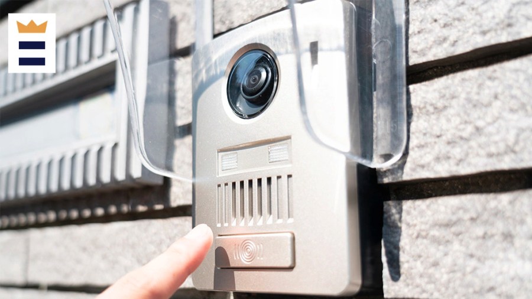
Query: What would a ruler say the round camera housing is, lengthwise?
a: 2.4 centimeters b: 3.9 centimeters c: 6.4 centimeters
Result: b
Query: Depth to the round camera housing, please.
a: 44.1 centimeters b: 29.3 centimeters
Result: a
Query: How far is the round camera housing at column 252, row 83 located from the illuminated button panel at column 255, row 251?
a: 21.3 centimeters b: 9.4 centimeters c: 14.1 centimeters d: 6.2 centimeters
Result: b
